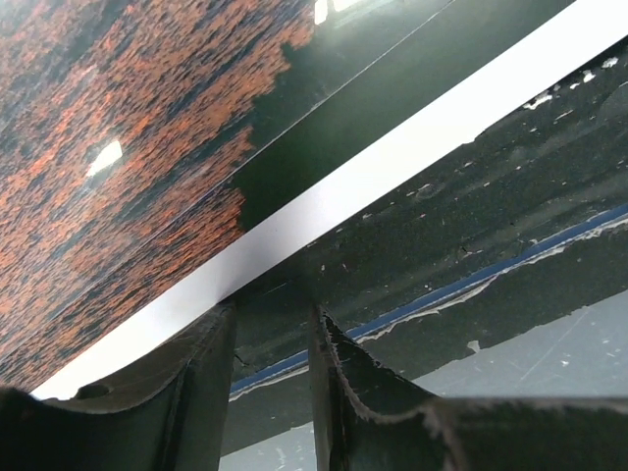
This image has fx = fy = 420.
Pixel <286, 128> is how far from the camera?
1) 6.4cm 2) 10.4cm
2)
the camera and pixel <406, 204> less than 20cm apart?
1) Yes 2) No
1)
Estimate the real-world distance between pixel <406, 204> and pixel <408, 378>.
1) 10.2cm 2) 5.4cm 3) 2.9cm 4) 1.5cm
1)
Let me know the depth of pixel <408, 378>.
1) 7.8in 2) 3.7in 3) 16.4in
1)
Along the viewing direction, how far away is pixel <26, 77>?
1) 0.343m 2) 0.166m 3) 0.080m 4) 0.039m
3)
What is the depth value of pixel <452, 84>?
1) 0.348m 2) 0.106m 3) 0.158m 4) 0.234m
2)
